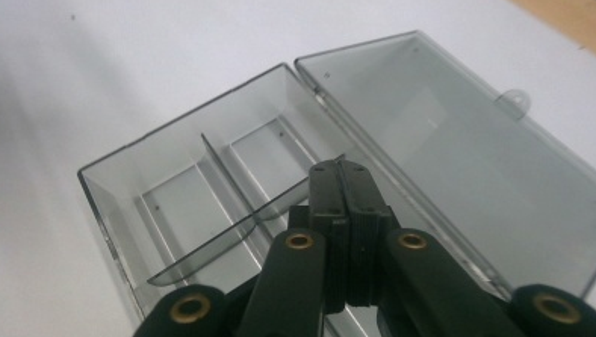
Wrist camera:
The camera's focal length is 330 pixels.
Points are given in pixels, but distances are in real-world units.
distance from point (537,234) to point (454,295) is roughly 17 centimetres
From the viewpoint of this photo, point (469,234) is 19 centimetres away.
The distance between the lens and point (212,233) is 19 centimetres.
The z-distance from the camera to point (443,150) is 21 centimetres.
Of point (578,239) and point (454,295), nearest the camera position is point (454,295).
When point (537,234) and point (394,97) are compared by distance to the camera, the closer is point (537,234).
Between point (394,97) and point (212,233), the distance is 15 centimetres.
